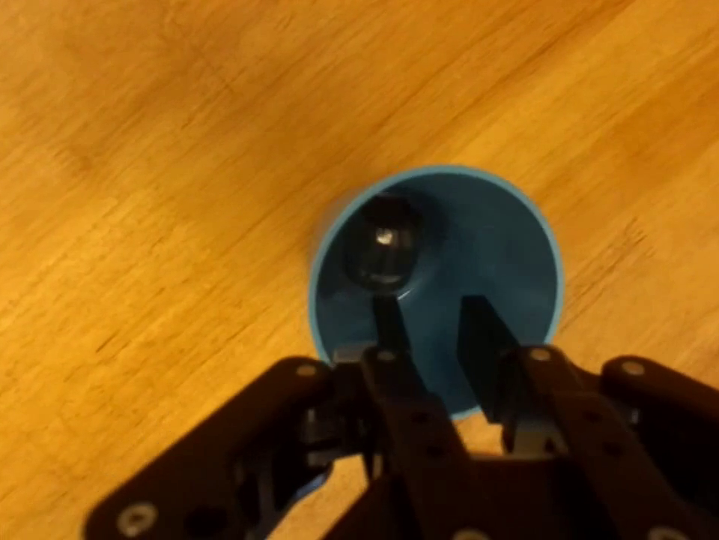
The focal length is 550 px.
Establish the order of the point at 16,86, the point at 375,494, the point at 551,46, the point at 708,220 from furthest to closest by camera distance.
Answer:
the point at 708,220, the point at 551,46, the point at 16,86, the point at 375,494

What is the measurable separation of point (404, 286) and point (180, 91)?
4.67 inches

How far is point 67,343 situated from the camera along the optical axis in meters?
0.218

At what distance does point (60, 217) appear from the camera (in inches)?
8.23

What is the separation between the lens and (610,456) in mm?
89

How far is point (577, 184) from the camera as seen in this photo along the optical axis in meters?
0.246

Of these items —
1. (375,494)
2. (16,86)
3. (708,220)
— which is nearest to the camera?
(375,494)

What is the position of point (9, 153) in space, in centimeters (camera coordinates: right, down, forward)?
(-13.1, -4.4, 20.1)

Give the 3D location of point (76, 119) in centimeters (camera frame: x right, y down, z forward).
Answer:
(-10.7, -5.6, 20.3)

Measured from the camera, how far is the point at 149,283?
22.0 centimetres

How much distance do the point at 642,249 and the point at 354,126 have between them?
0.477 ft

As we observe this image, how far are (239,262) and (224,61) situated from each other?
0.257 feet

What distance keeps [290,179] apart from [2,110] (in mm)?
108

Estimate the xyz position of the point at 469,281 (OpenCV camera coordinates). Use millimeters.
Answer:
(41, 4, 208)

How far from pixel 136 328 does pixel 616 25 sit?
236mm

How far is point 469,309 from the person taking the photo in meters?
0.166

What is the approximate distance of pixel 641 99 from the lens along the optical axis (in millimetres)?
243

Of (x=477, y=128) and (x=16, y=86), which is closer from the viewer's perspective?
(x=16, y=86)

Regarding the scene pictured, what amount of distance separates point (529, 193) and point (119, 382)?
19.2 cm

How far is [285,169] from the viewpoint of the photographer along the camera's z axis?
221mm

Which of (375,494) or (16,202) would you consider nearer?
(375,494)

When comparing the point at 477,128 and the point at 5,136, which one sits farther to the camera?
the point at 477,128

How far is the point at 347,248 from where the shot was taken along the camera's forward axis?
0.224 m
